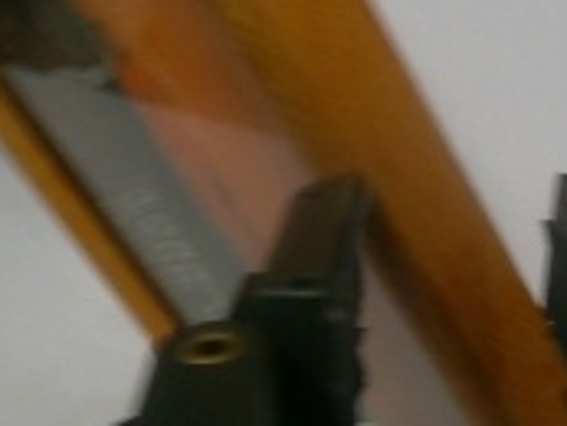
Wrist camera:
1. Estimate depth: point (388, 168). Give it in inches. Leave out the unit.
4.2
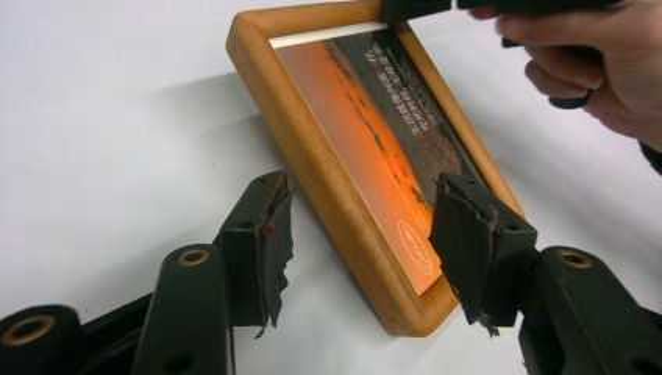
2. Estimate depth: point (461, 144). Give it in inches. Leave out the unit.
8.2
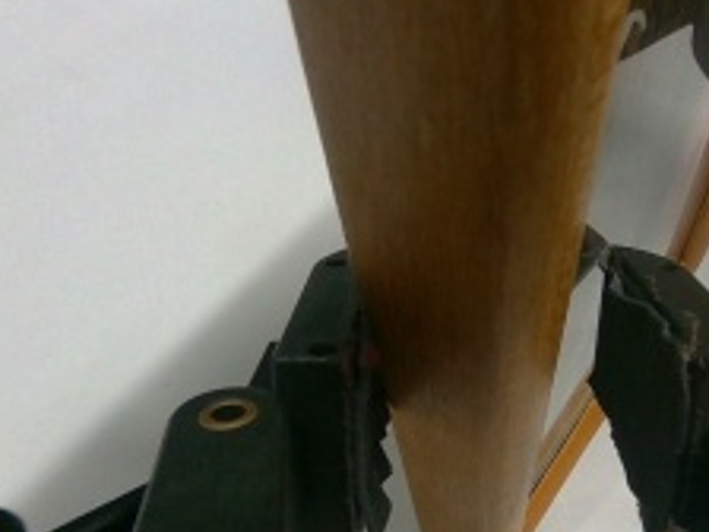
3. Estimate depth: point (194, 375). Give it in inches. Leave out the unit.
7.7
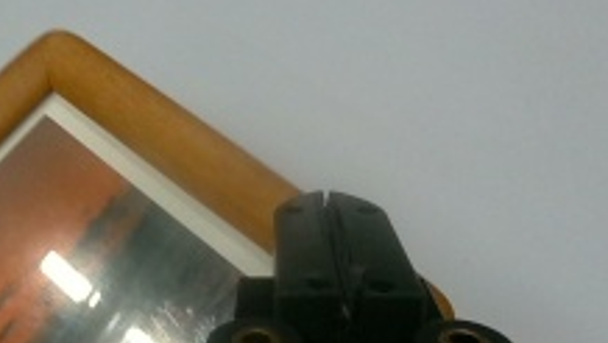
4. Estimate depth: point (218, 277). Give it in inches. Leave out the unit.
4.5
